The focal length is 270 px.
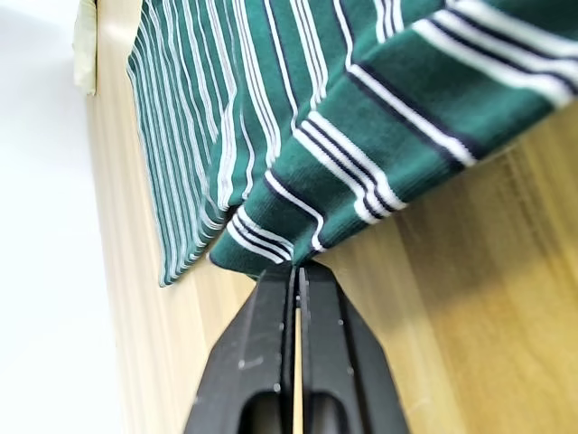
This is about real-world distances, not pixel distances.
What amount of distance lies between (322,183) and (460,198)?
0.046 m

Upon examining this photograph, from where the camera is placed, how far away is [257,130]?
13.5 centimetres

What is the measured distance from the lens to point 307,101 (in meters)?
0.108

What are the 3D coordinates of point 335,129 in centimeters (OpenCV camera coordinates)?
(1.2, -3.0, 7.9)

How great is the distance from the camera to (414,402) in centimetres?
10.5

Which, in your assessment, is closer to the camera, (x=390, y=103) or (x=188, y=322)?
(x=390, y=103)

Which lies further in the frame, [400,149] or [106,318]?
[106,318]

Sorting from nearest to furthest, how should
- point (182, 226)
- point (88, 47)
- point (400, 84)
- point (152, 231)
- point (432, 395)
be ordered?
point (400, 84) < point (432, 395) < point (182, 226) < point (152, 231) < point (88, 47)

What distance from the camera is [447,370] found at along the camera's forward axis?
0.316ft

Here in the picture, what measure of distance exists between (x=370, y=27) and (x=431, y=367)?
0.119m

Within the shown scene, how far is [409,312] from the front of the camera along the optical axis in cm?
10.3

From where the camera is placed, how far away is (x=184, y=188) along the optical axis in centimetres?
25.3

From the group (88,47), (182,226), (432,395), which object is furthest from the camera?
(88,47)

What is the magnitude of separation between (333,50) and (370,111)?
40 mm

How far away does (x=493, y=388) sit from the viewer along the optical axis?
8.8 cm

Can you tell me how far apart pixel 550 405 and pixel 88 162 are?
2.981 feet

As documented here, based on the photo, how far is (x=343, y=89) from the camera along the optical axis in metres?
0.077

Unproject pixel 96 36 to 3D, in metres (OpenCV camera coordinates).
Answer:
(-0.403, -0.406, 0.554)

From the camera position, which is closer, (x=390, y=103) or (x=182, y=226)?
(x=390, y=103)

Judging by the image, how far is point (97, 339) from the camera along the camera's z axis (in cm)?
62.4

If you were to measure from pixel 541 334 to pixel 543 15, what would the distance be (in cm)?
8.2

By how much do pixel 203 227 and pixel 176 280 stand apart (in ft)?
0.346

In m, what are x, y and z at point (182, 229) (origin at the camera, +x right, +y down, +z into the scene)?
(-0.104, -0.006, 0.259)
